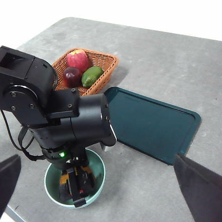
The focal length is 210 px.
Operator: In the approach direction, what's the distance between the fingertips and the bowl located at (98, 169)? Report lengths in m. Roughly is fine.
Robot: approximately 0.25m
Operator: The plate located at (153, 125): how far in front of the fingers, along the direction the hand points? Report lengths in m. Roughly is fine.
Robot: approximately 0.36m
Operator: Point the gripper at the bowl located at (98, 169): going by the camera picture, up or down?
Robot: down
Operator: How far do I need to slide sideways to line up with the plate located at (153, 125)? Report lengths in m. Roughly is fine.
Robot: 0.14m right
